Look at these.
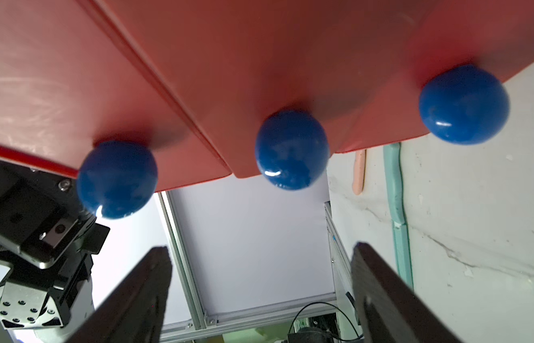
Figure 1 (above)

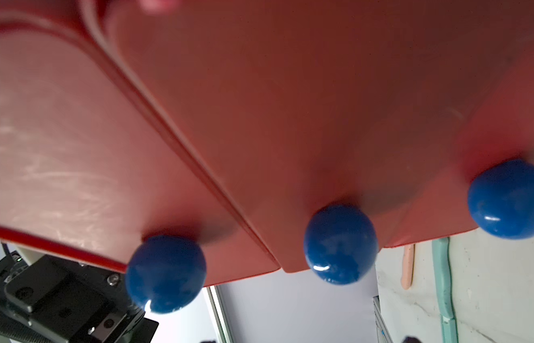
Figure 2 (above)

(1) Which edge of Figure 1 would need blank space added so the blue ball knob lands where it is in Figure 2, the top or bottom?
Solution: Top.
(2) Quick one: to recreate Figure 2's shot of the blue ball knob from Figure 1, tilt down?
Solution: No.
